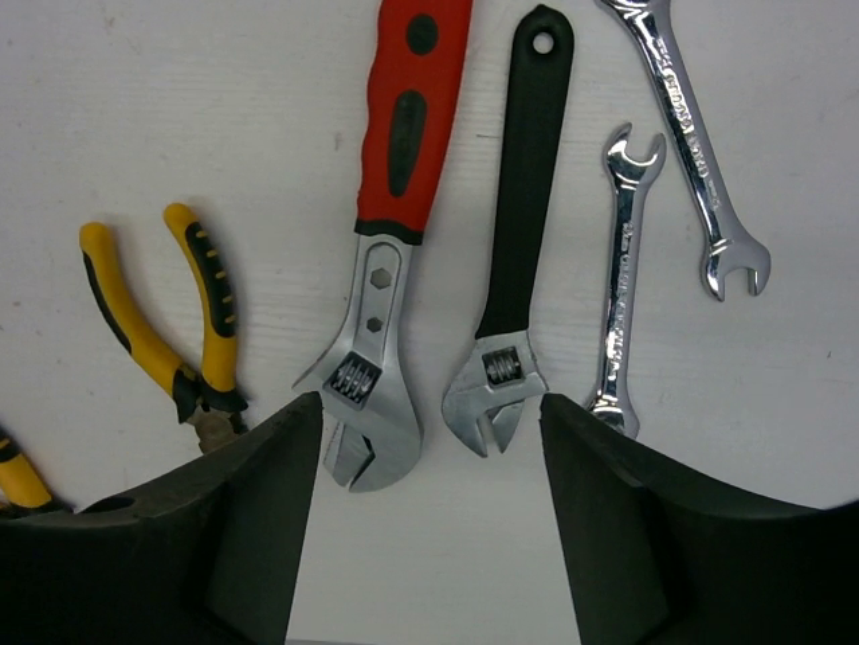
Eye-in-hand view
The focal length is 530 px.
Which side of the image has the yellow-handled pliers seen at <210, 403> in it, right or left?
left
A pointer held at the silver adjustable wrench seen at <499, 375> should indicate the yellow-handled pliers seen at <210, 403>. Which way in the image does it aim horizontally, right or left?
left
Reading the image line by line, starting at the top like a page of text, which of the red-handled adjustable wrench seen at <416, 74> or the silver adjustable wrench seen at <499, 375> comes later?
the silver adjustable wrench
